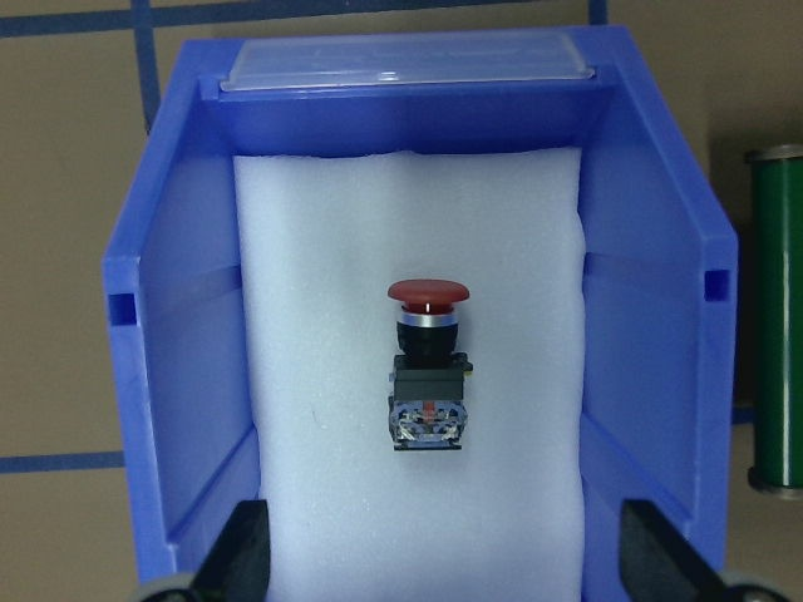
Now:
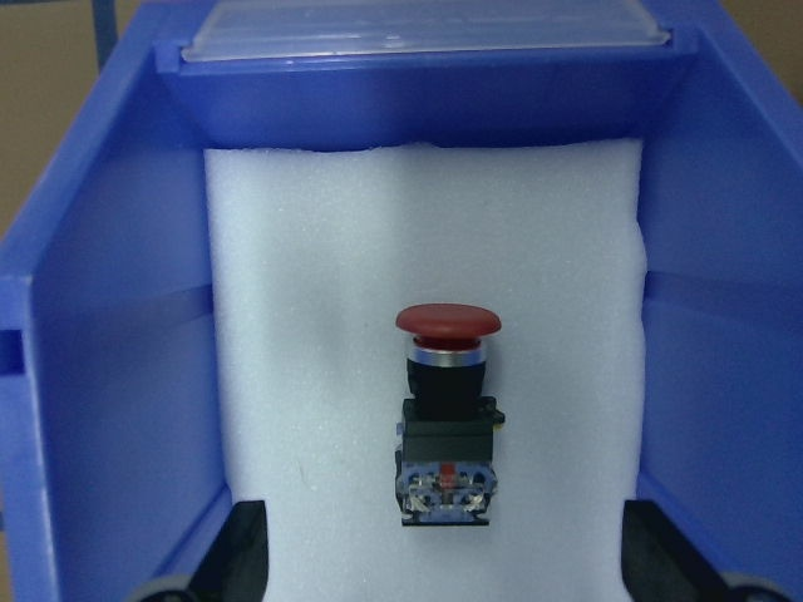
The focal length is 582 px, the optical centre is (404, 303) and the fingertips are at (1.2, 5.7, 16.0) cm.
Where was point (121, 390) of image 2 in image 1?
[186, 341]
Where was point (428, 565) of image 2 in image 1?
[415, 484]
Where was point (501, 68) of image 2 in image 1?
[467, 96]
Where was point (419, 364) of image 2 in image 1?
[406, 325]
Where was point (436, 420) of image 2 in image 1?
[420, 369]
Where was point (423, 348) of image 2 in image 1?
[409, 313]
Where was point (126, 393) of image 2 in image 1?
[188, 344]
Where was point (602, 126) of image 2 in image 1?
[549, 137]
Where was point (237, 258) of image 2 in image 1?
[261, 244]
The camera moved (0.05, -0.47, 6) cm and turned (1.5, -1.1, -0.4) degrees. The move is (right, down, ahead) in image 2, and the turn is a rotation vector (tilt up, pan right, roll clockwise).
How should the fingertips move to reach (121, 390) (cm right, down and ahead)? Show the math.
Match in image 1: (186, 341)
Lens distortion: small
Without the rotation = (186, 341) rotated by (-1.5, 1.1, 0.4) degrees = (198, 355)
Shift in x = 198 - 121 = 77 px
Pixels from centre = 198 - 404 = -206 px
Depth = (focal length · move right - pixels from centre · move ahead) / shift = (582 · 0.05 - (-206) · 6) / 77 = (29.1 - (-1236)) / 77 = 1265.1 / 77 = 16.4 cm
Right of the camera = (x - centre x) · depth / focal length = (121 - 404) · 16.4 / 582 = -8.0 cm
Down from the camera = (y - centre y) · depth / focal length = (390 - 303) · 16.4 / 582 = 2.5 cm
Offset = (right, down, depth) - fingertips = (-8.0, 2.5, 16.4) - (1.2, 5.7, 16.0) = (-9.2, -3.2, 0.4) cm
Is that point where the fingertips would close? no
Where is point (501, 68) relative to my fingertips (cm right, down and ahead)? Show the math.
Match in image 1: (467, 96)
Lens distortion: small
Without the rotation = (467, 96) rotated by (-1.5, 1.1, 0.4) degrees = (479, 113)
Shift in y = 113 - 68 = 45 px
Pixels from centre = 113 - 303 = -190 px
Depth = (focal length · move down - pixels from centre · move ahead) / shift = (582 · (-0.47) - (-190) · 6) / 45 = (-273.54 - (-1140)) / 45 = 866.46 / 45 = 19.3 cm
Right of the camera = (x - centre x) · depth / focal length = (501 - 404) · 19.3 / 582 = 3.2 cm
Down from the camera = (y - centre y) · depth / focal length = (68 - 303) · 19.3 / 582 = -7.8 cm
Offset = (right, down, depth) - fingertips = (3.2, -7.8, 19.3) - (1.2, 5.7, 16.0) = (2.0, -13.5, 3.3) cm
Is that point where the fingertips would close? no
